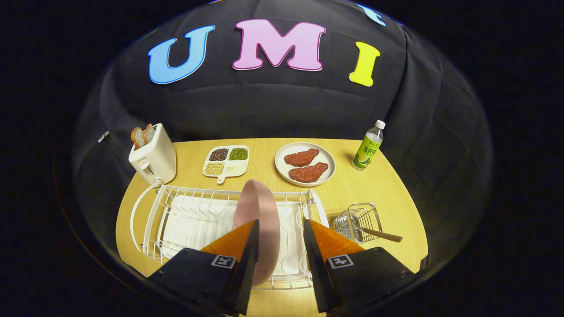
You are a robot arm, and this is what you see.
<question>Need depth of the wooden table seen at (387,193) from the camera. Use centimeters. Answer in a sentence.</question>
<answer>Measured from the camera, the wooden table seen at (387,193) is 39.8 cm away.</answer>
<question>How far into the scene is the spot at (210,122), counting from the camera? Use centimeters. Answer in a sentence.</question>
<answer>Relative to the camera, the spot at (210,122) sits at a depth of 52.5 cm.</answer>
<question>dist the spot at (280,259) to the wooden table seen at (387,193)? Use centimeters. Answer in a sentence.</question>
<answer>The straight-line distance between the spot at (280,259) and the wooden table seen at (387,193) is 41.1 cm.</answer>
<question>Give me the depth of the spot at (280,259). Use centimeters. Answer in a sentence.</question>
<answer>The spot at (280,259) lies at roughly 24.7 cm from the camera.</answer>
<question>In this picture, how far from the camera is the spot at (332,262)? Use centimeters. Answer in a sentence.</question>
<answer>The depth of the spot at (332,262) is 6.0 cm.</answer>
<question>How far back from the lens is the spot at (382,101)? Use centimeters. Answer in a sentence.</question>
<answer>In camera coordinates, the spot at (382,101) has a depth of 60.0 cm.</answer>
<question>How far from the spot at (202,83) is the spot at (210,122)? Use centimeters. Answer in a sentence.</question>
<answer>The real-world distance between the spot at (210,122) and the spot at (202,83) is approximately 19.6 cm.</answer>
